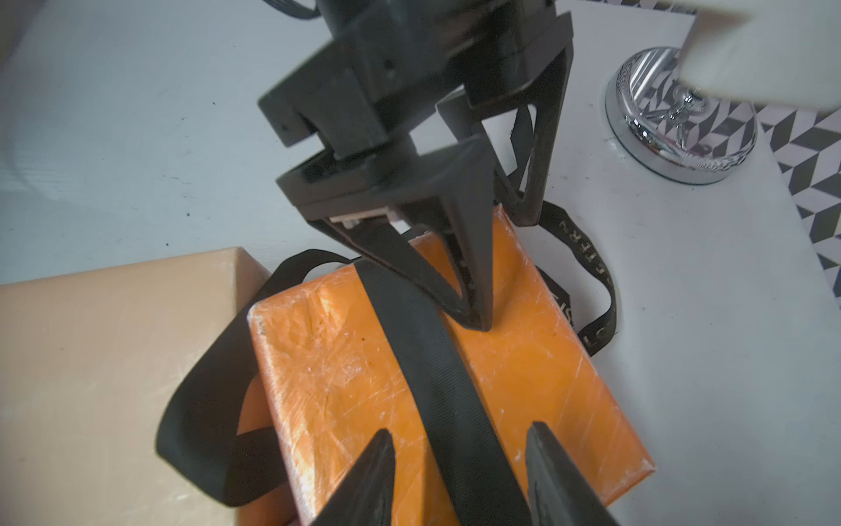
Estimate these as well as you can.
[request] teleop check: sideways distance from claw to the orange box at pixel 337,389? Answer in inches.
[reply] 1.6 left
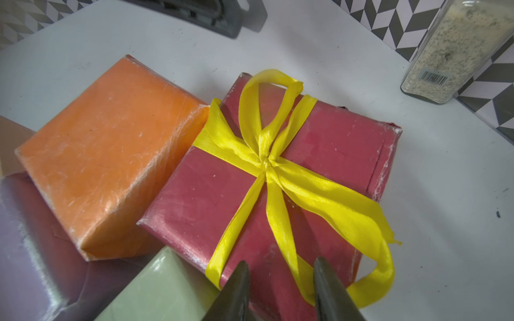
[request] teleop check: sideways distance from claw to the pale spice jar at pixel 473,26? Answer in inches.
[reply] 7.0 right
